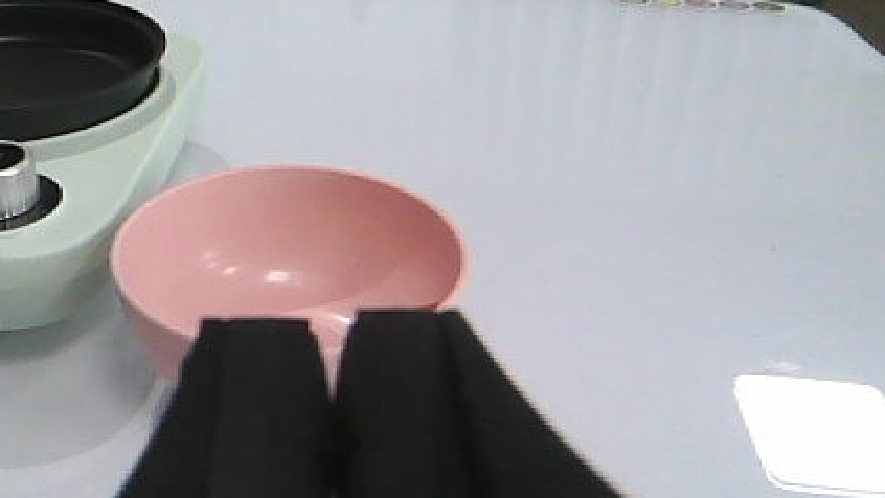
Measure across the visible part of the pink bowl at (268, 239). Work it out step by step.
Real size ≈ 12.8 cm
Edges: (116, 278), (465, 260)
Apparent size = √((465 - 116)² + (278 - 260)²) = 349 px
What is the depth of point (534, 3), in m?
0.865
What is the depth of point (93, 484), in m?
0.356
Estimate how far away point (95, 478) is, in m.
0.358
